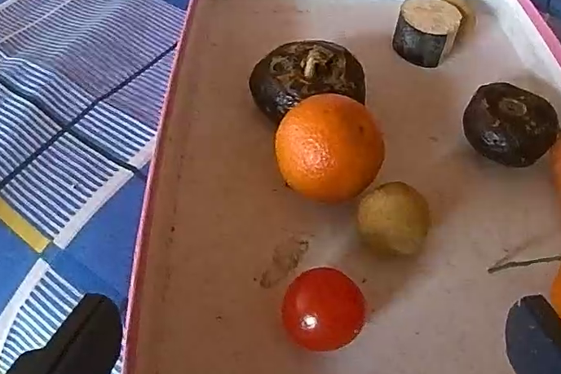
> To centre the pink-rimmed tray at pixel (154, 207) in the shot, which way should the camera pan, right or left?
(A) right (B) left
(B)
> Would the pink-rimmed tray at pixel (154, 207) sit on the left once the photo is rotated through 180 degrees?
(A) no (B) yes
(A)
